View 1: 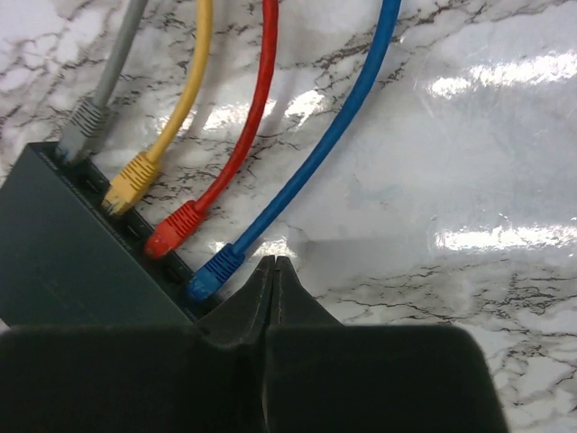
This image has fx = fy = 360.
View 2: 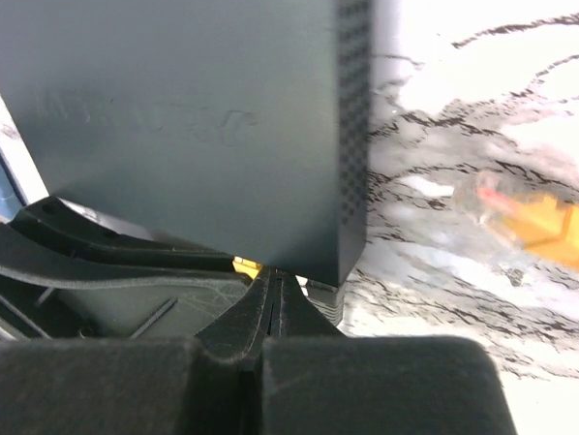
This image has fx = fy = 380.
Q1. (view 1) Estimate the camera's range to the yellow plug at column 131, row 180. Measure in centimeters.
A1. The depth is 15.9 cm.

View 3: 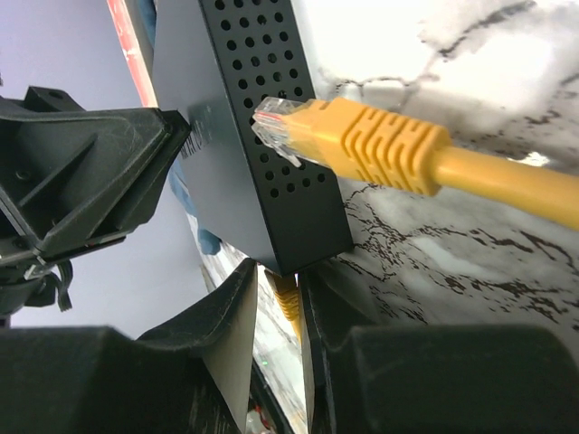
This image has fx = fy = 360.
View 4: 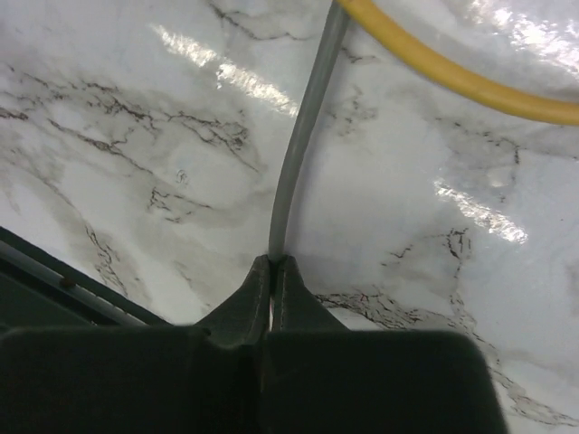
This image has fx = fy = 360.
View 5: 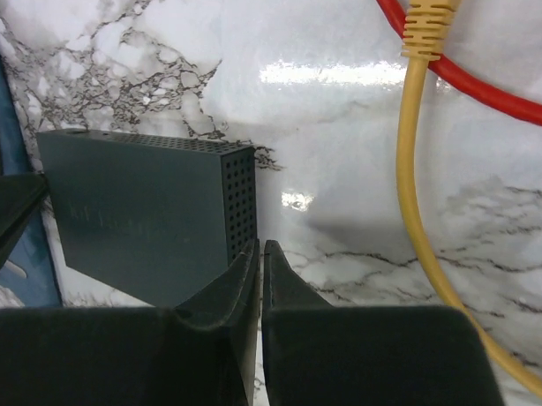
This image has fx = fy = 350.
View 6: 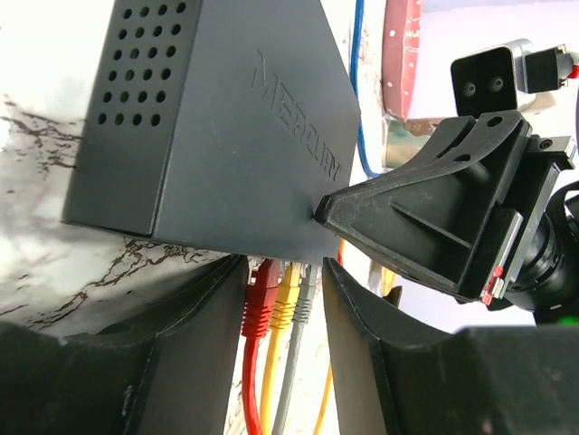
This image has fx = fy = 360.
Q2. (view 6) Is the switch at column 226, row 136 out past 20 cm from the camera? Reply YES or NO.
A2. NO

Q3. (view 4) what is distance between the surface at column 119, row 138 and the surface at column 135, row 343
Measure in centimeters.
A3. Straight line: 12.8 cm.

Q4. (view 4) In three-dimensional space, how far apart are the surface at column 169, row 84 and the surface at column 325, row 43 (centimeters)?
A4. Somewhere around 5.7 cm.

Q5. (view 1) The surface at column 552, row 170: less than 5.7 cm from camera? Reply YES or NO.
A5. NO

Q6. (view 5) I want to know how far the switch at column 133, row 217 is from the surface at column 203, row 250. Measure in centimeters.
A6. I get 5.1 cm.

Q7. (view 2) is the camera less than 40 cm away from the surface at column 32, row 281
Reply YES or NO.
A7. YES

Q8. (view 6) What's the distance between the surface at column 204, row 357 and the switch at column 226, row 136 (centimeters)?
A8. Roughly 5.7 cm.

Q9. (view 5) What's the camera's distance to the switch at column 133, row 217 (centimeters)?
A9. Somewhere near 19.2 cm.

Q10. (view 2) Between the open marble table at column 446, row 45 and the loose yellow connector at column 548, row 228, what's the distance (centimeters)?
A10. Around 5.2 cm.

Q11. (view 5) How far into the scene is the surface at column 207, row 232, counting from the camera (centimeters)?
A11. Roughly 16.4 cm from the viewpoint.

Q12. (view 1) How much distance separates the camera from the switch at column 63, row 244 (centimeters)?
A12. Maybe 16.8 cm.

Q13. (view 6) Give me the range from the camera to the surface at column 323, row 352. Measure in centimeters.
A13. It's roughly 32.0 cm from the lens.

